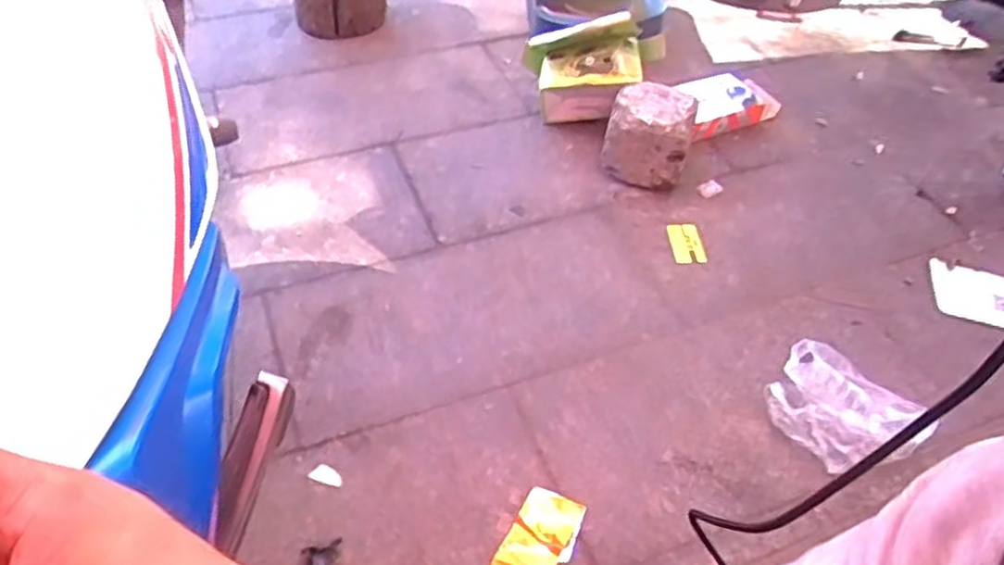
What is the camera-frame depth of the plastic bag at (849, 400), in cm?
106.6
